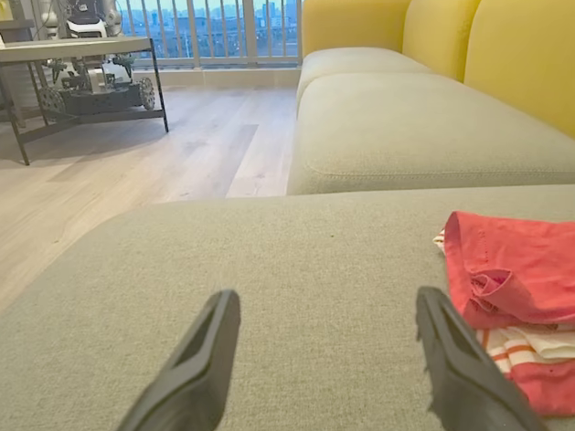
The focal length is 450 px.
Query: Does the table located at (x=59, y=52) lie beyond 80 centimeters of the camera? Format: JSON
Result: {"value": true}
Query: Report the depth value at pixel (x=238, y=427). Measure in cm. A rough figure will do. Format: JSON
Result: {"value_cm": 24}
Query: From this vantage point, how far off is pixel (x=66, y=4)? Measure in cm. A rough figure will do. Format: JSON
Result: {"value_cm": 254}
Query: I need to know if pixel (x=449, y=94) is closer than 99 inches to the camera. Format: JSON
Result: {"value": true}
